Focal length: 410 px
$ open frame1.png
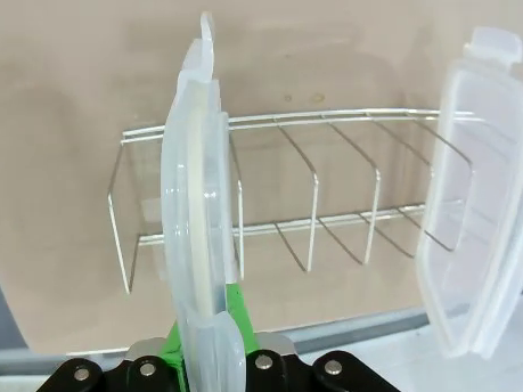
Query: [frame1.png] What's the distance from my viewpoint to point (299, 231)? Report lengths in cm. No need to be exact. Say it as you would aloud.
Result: Thirty-five centimetres.
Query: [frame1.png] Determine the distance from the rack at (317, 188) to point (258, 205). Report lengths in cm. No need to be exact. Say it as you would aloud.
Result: Five centimetres.
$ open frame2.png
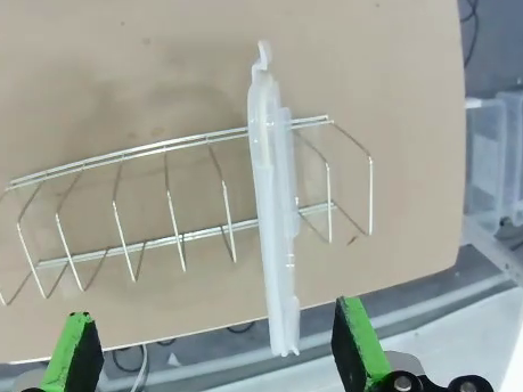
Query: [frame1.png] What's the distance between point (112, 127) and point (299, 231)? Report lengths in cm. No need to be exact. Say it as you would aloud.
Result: Seventeen centimetres.
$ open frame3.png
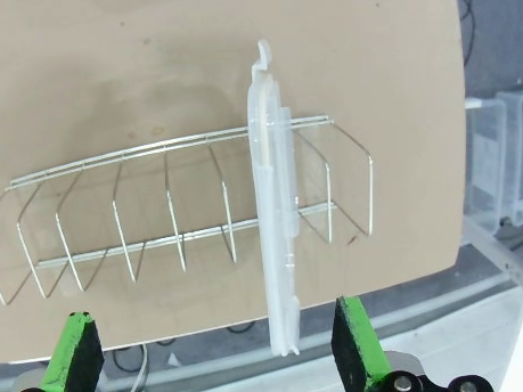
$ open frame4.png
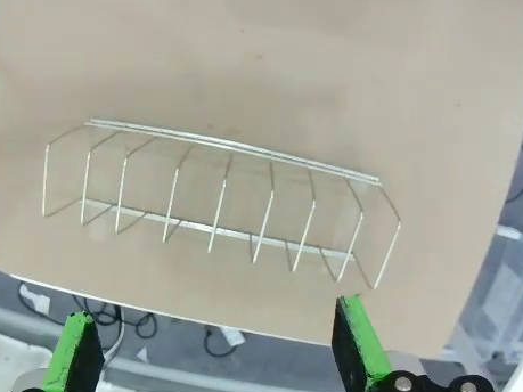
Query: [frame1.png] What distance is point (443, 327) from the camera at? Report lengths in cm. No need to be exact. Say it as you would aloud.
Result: Twenty-seven centimetres.
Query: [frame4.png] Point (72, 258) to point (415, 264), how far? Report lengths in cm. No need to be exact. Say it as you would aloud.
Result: Thirty-nine centimetres.
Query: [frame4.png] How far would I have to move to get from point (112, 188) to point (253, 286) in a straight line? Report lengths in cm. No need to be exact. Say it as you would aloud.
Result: Nineteen centimetres.
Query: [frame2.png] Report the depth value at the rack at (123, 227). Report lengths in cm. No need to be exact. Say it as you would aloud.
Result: Thirty-seven centimetres.
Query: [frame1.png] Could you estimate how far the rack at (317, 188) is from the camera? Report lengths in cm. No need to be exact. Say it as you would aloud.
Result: Thirty-three centimetres.
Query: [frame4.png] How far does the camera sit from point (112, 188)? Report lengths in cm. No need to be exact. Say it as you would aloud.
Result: Forty-two centimetres.
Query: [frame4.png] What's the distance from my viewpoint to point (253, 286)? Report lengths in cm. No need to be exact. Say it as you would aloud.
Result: Forty-four centimetres.
